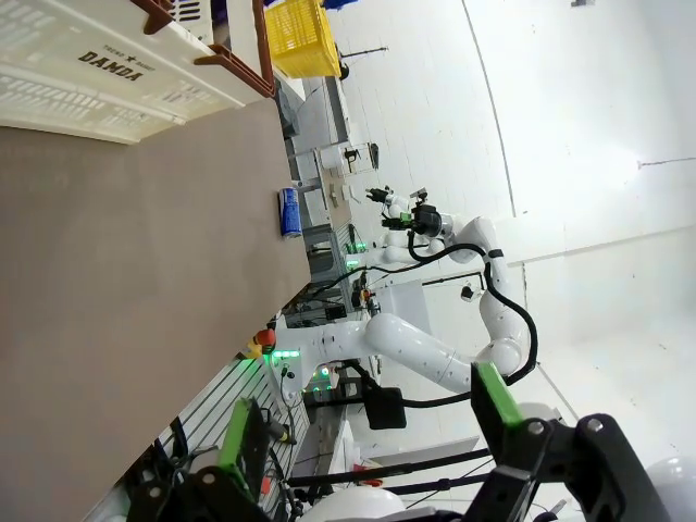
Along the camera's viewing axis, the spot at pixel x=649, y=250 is 4.22 m out.
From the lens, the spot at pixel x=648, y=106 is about 3.68 m away.
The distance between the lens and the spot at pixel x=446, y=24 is 3.96 m.
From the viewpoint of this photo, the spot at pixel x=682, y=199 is 3.92 m away.
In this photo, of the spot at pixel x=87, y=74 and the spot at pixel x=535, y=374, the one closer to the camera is the spot at pixel x=87, y=74.
